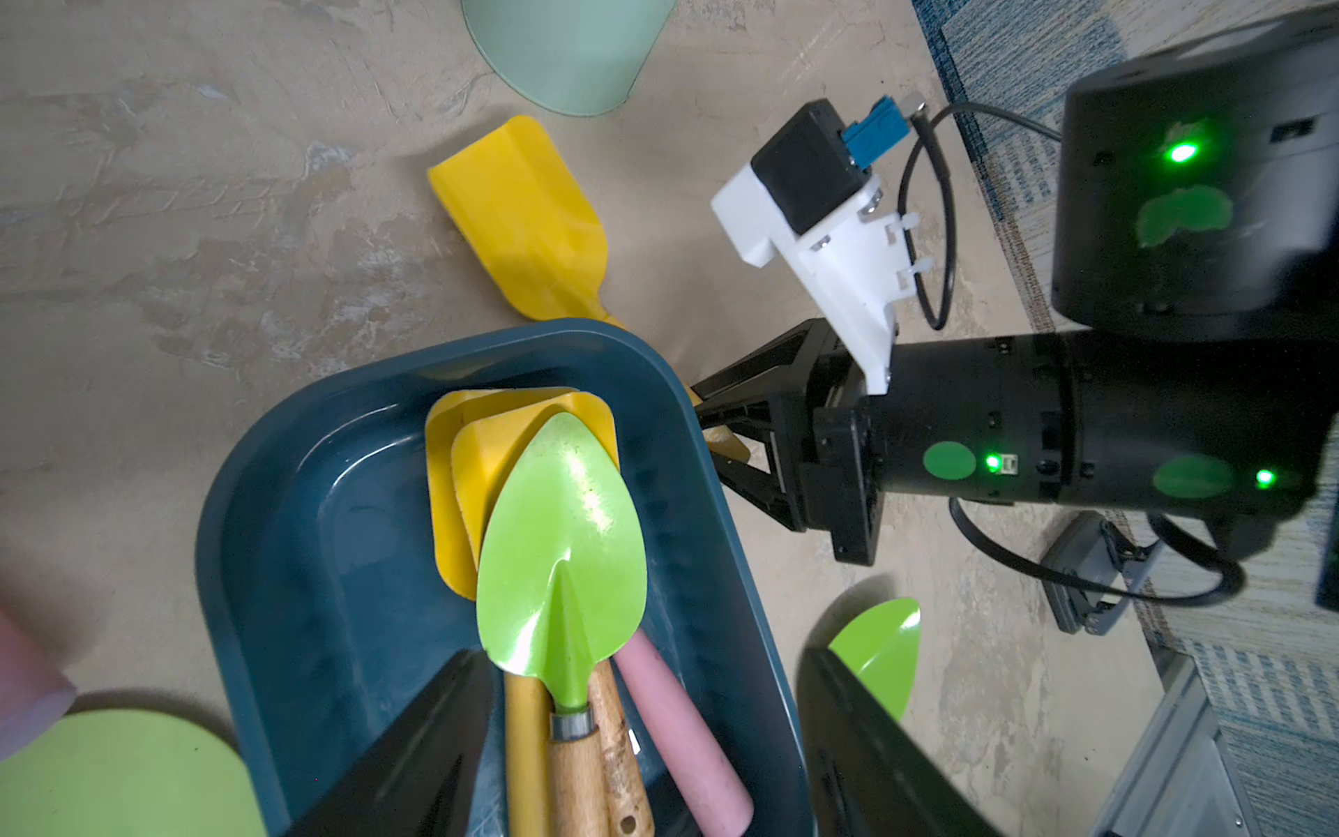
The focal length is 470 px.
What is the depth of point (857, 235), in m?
0.146
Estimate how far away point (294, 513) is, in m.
0.174
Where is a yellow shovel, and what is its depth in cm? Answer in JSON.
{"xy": [509, 190], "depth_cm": 23.7}
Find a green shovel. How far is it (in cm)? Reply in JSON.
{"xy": [565, 550], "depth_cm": 18.6}
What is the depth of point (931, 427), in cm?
16.1
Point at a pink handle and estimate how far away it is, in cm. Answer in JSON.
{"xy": [708, 782], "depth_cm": 19.7}
